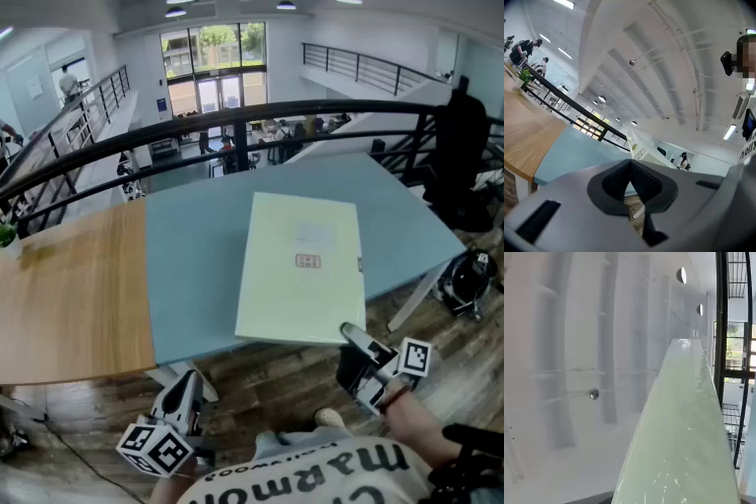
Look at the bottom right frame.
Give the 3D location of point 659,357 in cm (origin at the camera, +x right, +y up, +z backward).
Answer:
(92.5, 67.6, -502.3)

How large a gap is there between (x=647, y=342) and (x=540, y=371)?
2954mm

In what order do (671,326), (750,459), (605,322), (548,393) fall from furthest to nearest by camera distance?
(671,326) → (605,322) → (548,393) → (750,459)

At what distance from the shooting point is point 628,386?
4050 millimetres

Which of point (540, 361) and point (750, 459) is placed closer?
point (750, 459)

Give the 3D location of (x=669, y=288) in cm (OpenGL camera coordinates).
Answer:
(116.4, 315.0, -505.8)

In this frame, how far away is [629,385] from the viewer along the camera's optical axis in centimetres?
409.1

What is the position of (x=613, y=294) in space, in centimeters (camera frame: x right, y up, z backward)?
(-44.7, 197.9, -369.0)

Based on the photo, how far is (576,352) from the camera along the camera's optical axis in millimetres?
2936

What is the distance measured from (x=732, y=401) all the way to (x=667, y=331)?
12.745ft

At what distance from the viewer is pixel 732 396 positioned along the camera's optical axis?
5.40 meters

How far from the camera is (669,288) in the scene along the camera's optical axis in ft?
16.61

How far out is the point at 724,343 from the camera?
90.5 cm

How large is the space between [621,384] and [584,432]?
59.29 inches

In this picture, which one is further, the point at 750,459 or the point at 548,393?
the point at 548,393

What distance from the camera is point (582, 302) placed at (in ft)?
10.07

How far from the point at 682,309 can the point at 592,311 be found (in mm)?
3691

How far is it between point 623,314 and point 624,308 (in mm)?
164

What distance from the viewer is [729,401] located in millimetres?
5462

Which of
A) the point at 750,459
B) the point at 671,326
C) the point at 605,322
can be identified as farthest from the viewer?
the point at 671,326

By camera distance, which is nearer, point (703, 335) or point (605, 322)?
point (605, 322)

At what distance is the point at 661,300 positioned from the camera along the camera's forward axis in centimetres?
488.6

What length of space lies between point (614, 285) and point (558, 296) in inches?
60.11
